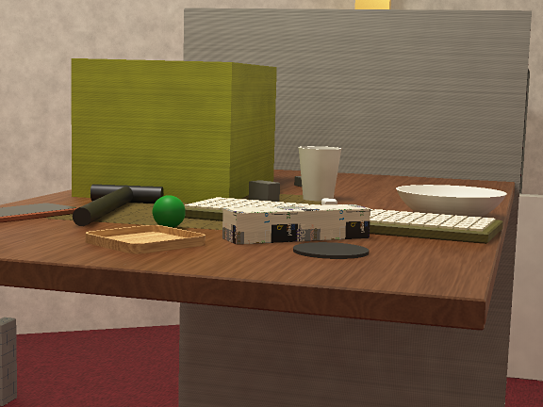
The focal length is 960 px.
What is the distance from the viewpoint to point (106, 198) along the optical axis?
52.95 inches

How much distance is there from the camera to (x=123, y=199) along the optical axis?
1.416 m

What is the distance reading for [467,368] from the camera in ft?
6.813

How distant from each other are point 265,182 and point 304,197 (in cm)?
10.2

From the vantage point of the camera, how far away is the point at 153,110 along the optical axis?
150.6cm

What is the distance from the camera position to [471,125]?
2017 mm

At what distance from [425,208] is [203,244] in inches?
15.64

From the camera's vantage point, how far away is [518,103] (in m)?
1.987

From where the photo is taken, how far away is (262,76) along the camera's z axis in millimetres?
1713

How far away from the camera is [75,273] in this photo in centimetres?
99.1

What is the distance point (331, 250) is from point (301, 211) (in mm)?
90

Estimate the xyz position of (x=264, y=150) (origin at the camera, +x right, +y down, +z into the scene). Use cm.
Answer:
(-1.3, -9.7, 176.5)

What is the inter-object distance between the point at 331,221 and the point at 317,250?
0.333 feet

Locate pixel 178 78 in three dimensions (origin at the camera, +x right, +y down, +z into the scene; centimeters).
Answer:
(-14.4, -19.3, 149.3)

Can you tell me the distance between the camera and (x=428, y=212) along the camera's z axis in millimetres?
1389

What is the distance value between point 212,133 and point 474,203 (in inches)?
16.36

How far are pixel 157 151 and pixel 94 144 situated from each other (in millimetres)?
105

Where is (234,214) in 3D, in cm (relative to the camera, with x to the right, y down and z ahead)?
(-4.4, 1.3, 114.3)
